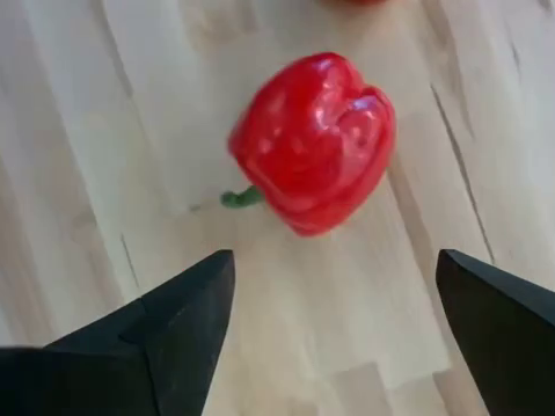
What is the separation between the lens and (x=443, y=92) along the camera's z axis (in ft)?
0.735

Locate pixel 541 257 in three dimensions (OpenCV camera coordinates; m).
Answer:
(0.164, 0.031, 0.219)

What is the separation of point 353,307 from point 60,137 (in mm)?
211

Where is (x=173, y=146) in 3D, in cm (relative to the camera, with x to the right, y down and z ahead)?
(-6.4, -3.8, 23.9)

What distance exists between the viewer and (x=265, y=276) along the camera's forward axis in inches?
9.23

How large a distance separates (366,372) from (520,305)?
0.600 feet

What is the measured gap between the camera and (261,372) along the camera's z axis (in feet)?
0.772

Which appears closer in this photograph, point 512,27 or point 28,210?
point 512,27

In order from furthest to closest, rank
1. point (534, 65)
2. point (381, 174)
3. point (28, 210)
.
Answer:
point (28, 210) > point (534, 65) > point (381, 174)

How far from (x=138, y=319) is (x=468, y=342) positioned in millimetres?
74

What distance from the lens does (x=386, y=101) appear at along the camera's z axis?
0.176 meters

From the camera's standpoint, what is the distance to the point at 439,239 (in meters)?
0.225

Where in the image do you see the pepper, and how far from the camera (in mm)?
(314,141), 160 mm

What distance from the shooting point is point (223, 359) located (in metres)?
0.237

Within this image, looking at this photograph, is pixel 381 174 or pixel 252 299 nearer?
pixel 381 174

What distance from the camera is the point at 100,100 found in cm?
24.3

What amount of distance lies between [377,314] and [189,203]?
135mm

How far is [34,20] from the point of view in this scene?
0.247 metres
